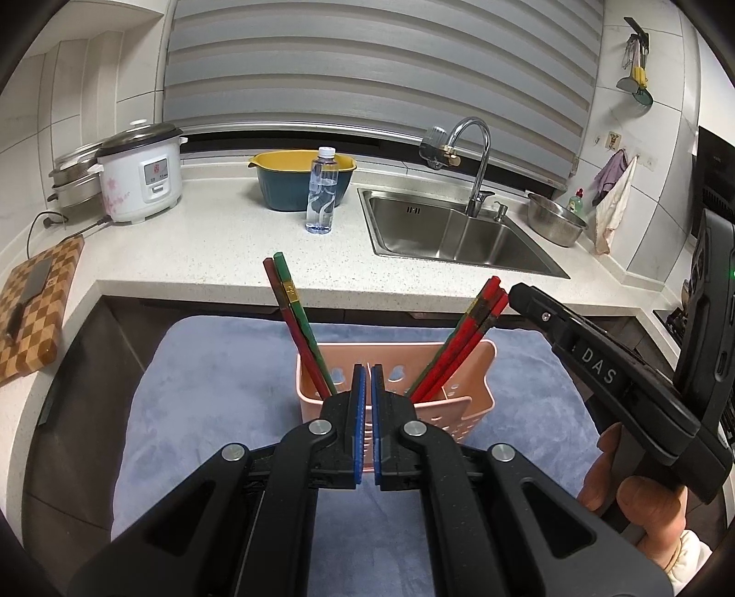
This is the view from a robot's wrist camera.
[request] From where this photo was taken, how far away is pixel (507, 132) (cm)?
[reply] That's 83.9 centimeters.
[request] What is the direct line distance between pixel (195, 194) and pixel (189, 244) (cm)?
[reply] Roughly 31.7 centimeters in a straight line.
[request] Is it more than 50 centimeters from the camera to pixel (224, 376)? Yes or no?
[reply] no
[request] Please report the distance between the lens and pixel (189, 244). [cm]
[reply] Approximately 47.7 centimeters.
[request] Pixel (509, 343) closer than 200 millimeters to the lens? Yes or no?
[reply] no
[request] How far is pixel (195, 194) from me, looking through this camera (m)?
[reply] 0.678 meters from the camera.
